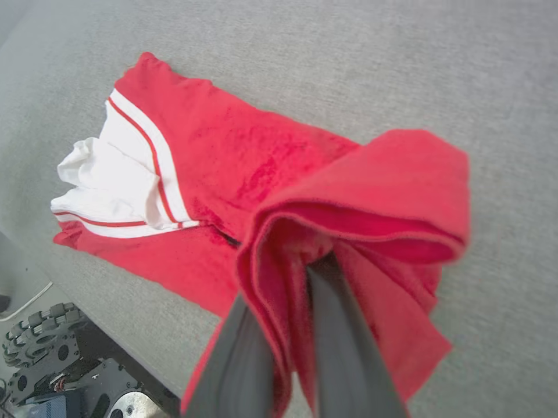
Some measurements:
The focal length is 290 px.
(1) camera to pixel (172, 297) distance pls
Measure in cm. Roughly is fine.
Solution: 21
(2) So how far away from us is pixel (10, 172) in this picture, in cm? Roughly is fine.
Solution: 33
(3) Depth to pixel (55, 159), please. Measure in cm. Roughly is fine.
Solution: 30
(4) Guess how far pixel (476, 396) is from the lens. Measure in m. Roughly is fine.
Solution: 0.14
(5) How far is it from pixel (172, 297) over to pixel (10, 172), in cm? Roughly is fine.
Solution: 29
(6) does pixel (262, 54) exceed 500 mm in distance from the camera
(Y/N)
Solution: N
